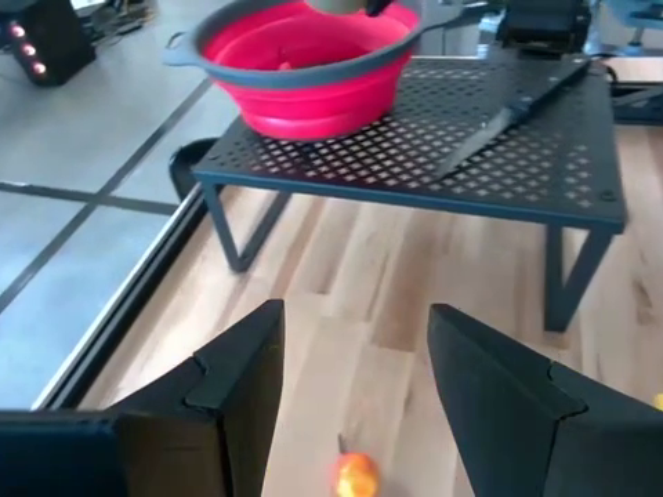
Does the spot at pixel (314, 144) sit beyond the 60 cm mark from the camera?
Nope.
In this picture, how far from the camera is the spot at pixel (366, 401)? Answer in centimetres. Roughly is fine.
Approx. 36 cm.
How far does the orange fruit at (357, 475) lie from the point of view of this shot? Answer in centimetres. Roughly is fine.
Approx. 30 cm.
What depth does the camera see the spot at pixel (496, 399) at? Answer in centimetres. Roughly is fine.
Approx. 7 cm.
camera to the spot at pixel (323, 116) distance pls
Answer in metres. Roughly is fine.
Approx. 0.34 m.
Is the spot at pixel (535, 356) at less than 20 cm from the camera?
Yep.
